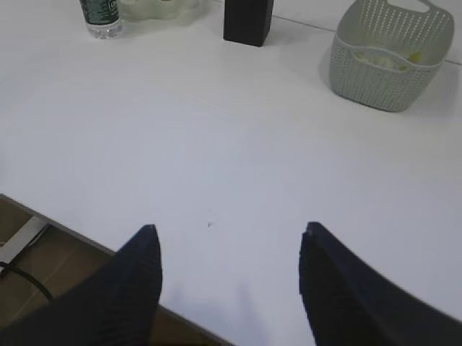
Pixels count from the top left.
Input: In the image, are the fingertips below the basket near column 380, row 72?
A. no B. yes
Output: B
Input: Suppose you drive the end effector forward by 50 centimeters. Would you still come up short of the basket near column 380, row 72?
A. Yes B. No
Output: B
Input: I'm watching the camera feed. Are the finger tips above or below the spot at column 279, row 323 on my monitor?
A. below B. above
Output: B
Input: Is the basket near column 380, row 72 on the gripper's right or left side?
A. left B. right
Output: B
